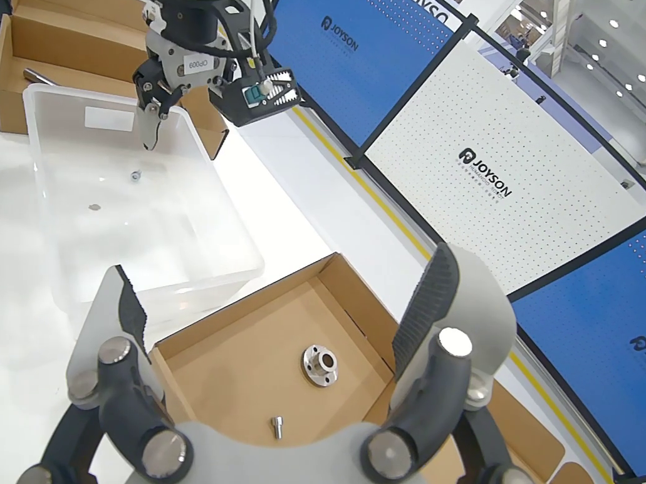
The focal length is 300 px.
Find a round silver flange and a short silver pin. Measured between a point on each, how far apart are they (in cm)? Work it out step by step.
Round silver flange: pixel (318, 363), depth ≈ 37.4 cm
Short silver pin: pixel (276, 426), depth ≈ 31.4 cm
Difference in the image plane ≈ 6.4 cm
Depth difference = 37.4 − 31.4 = 6.0 cm
Distance = √(difference in the image plane² + depth difference²) = √(6.4² + 6.0²) = 8.8 cm
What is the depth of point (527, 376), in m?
1.58
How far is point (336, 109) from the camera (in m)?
1.45
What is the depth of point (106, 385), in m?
0.07
